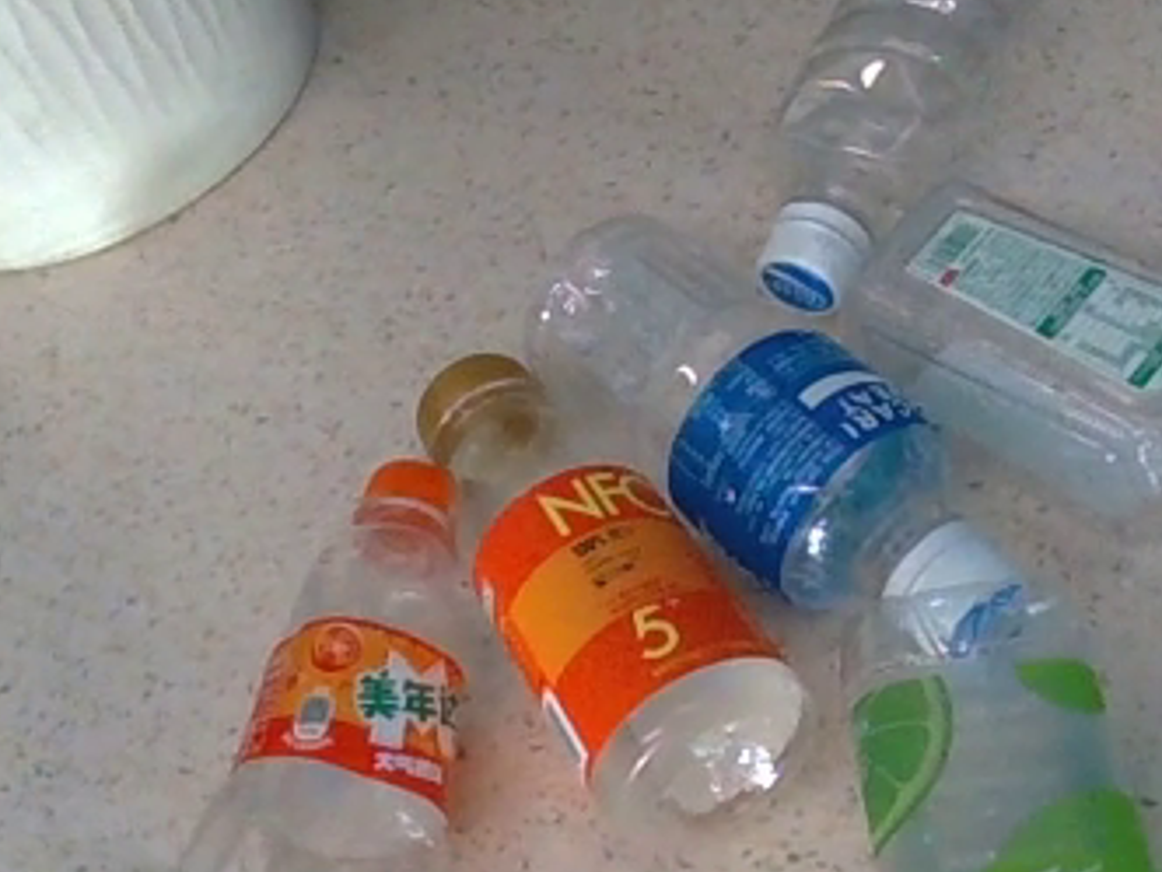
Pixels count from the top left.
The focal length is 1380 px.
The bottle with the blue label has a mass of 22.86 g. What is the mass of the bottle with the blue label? The bottle with the blue label has a mass of 22.86 g.
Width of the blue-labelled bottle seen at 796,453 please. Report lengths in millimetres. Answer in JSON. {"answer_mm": 59}
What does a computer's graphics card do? It produces the images that are shown on the computer's screen.
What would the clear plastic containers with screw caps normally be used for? Holding drinks
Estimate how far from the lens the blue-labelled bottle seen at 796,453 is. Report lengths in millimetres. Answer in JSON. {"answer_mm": 344}
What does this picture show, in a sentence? It shows a group of clear plastic drink bottles lying on a beige speckled surface beside a white ridged object.
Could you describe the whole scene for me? Several clear plastic bottles, which look empty, lie on a pale speckled surface. Some have colourful labels in orange, blue or green. Part of a white, ridged, rounded object sits in the upper left corner.
